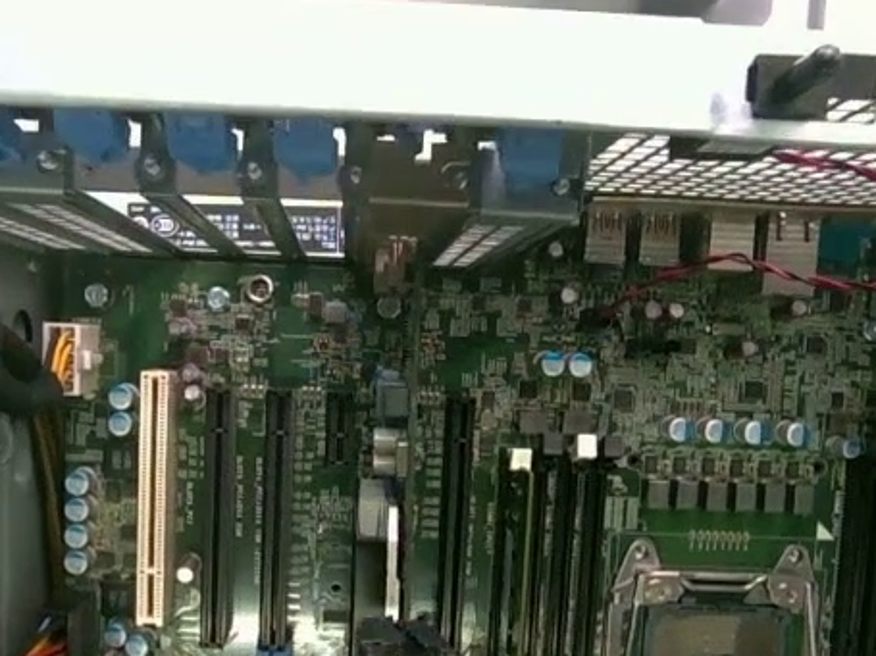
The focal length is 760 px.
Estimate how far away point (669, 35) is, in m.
0.109
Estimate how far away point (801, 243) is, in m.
0.231
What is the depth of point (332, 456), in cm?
26.1
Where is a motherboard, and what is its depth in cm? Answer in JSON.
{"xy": [565, 464], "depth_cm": 26.1}
